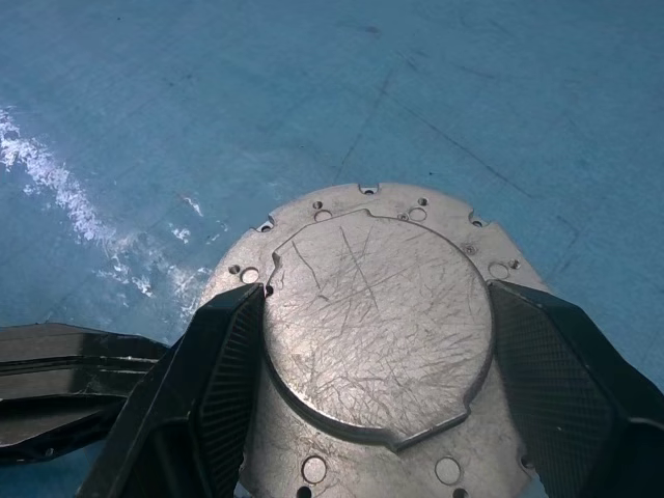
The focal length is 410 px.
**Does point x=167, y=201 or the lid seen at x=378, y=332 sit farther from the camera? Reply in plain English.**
The more distant is point x=167, y=201.

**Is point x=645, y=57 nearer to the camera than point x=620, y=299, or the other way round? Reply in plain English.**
Looks like point x=620, y=299.

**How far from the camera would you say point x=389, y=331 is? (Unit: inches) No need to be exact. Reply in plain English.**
Roughly 4 inches from the viewpoint.

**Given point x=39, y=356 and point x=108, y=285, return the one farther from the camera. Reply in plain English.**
Farther: point x=108, y=285

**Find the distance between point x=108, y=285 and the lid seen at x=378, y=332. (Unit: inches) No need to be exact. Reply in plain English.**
Best guess: 5 inches.

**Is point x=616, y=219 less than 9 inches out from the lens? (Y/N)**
Y

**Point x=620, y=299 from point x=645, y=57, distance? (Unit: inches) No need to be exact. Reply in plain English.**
roughly 6 inches

